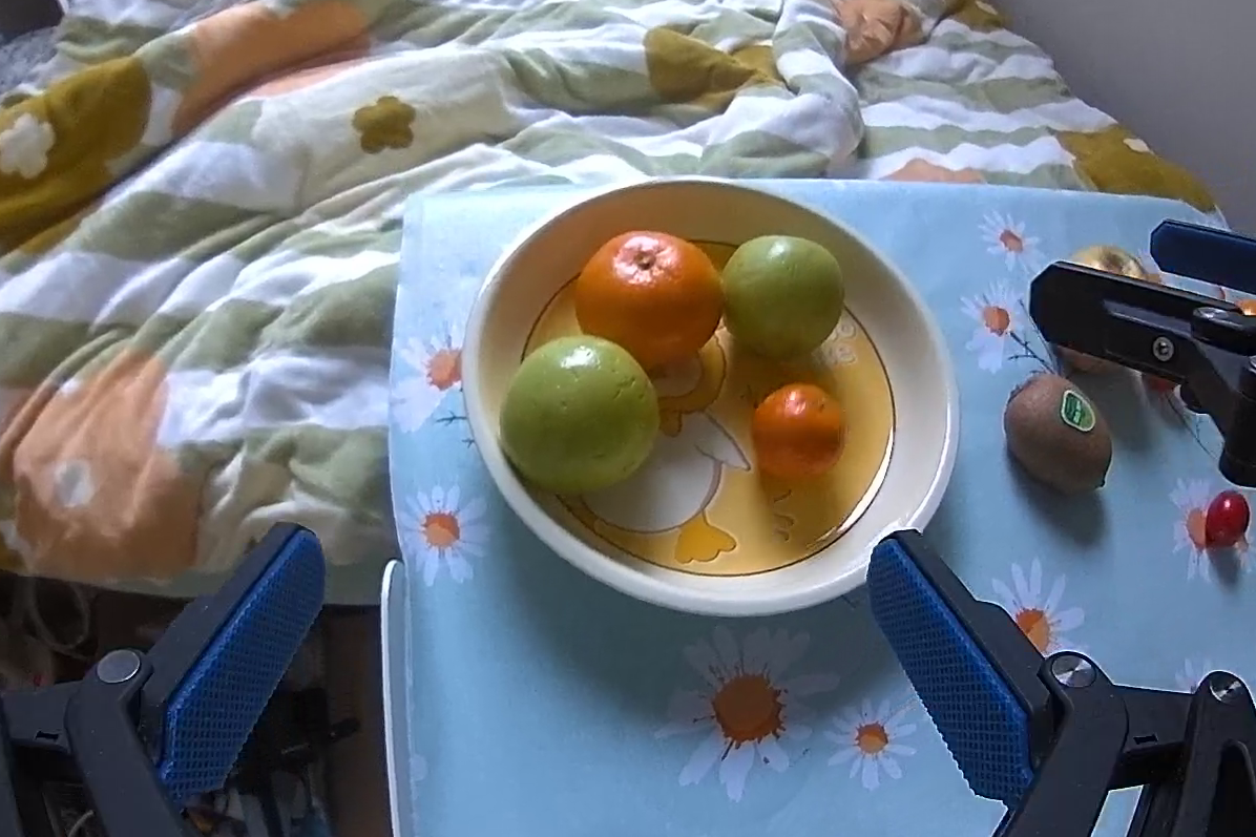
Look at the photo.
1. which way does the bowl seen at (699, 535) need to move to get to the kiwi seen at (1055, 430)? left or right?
right
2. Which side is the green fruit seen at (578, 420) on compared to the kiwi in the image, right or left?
left
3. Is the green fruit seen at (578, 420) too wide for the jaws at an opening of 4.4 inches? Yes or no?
no
